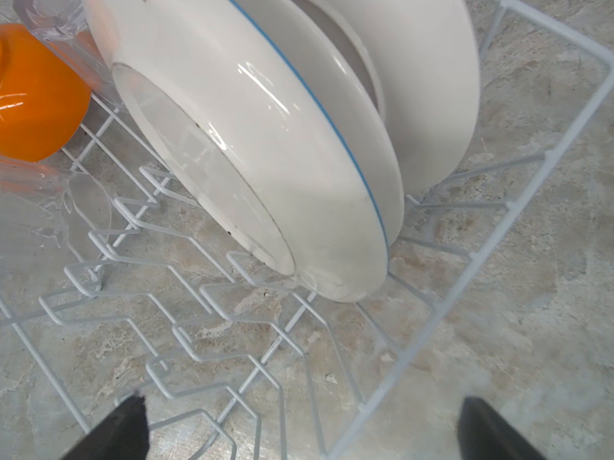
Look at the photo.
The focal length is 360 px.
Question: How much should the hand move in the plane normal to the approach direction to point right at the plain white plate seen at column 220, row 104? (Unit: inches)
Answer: left: 1.0 inches, up: 2.5 inches

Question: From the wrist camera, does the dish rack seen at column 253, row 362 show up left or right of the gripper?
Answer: left

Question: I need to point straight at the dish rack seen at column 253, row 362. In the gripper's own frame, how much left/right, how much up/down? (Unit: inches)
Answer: left: 1.4 inches, down: 5.3 inches

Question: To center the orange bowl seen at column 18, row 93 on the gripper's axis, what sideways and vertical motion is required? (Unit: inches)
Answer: left: 8.6 inches, up: 1.4 inches

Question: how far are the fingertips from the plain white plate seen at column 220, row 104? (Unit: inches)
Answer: 3.5 inches

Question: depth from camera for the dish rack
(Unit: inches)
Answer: 11.0 inches

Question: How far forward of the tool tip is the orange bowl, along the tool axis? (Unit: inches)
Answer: 9.2 inches

